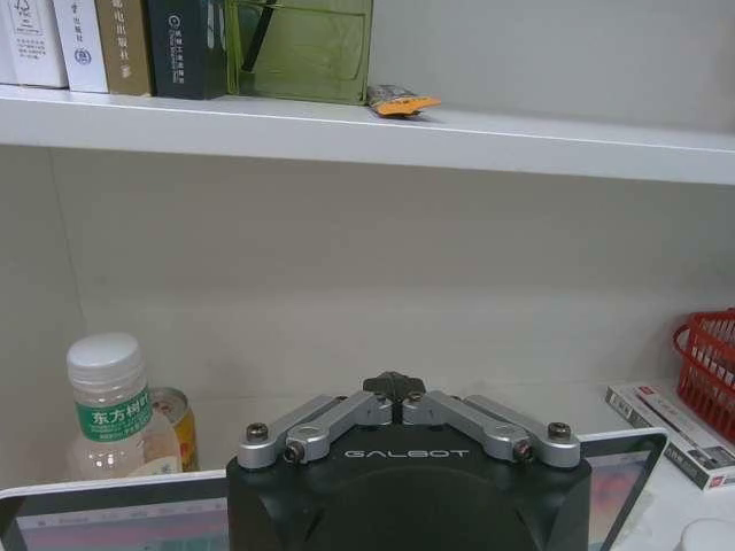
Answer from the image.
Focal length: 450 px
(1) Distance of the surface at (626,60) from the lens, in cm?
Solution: Approximately 45 centimeters
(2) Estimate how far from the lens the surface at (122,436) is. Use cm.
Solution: Approximately 28 centimeters
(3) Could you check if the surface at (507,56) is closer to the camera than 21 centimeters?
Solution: No
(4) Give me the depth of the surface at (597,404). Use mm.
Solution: Approximately 593 millimeters
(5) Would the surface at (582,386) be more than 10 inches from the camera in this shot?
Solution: Yes
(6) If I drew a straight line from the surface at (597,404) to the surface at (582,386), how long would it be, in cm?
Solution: Approximately 4 centimeters
